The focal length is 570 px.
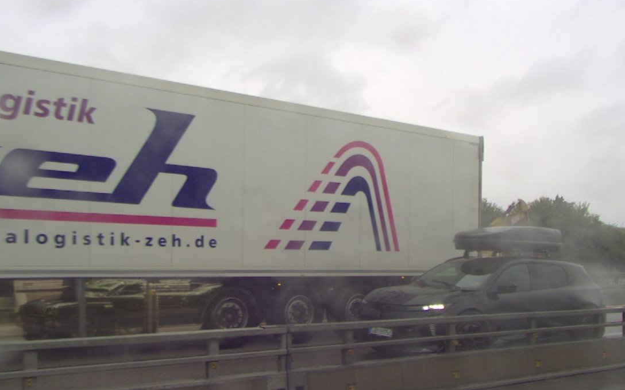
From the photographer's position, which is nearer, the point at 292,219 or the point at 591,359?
the point at 591,359

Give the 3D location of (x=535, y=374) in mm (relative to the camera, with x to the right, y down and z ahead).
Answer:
(2844, 2202, 7188)

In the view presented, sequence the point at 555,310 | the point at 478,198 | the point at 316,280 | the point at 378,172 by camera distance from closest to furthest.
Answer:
the point at 555,310, the point at 316,280, the point at 378,172, the point at 478,198

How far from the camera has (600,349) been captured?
808 centimetres

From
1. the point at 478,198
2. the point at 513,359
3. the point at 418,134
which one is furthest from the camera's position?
the point at 478,198

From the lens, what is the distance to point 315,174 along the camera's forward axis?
33.0 feet

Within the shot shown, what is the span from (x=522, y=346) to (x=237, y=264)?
438 centimetres

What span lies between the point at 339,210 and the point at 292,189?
1.01 meters

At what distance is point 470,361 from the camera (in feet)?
21.7

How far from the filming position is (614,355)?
8465 mm

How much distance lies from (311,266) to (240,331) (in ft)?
16.3

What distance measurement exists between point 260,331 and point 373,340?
132 cm

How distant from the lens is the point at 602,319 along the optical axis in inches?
361

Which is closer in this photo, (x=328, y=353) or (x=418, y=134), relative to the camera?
(x=328, y=353)

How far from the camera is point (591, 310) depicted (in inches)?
324

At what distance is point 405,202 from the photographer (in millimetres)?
11290

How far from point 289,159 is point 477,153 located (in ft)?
15.5

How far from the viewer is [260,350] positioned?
16.9ft

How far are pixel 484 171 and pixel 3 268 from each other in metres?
9.52

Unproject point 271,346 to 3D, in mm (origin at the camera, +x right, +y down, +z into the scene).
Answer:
(-384, 1367, 5186)

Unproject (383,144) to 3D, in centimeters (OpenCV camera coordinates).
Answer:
(133, -90, 1093)

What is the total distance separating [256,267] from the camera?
925 cm

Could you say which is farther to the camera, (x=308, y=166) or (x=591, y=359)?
(x=308, y=166)
